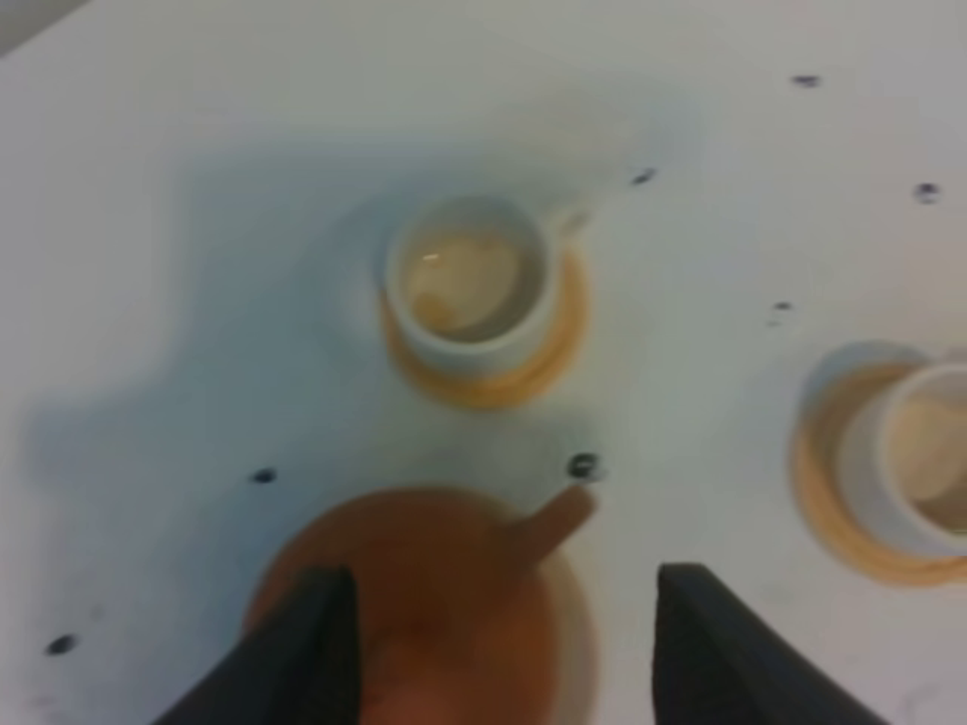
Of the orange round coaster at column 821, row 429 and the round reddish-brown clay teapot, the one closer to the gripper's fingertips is the round reddish-brown clay teapot.
